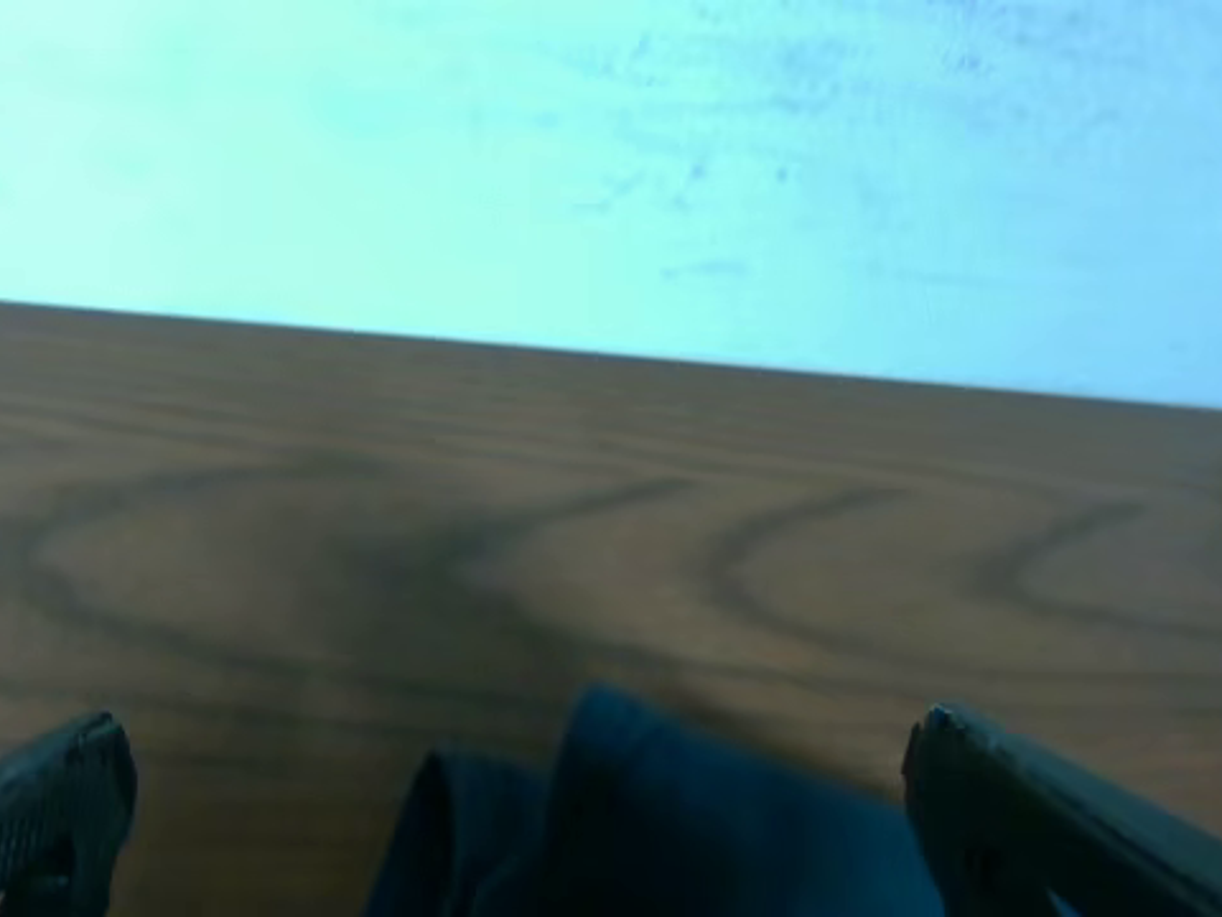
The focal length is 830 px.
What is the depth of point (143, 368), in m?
0.27
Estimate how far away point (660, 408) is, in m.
0.31
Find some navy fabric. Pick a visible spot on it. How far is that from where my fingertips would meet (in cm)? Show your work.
Where the fingertips would meet: at (515, 753), depth ≈ 9.5 cm
Navy fabric: at (665, 826), depth ≈ 20.3 cm
Forward = object depth - fingertip depth = 20.3 - 9.5 = 10.8 cm
Right of the fingertips ≈ 3.6 cm
Down from the fingertips ≈ 5.7 cm
Straight-line distance = √(forward² + right² + down²) = √(10.8² + 3.6² + 5.7²) = 12.7 cm
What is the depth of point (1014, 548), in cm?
30.3
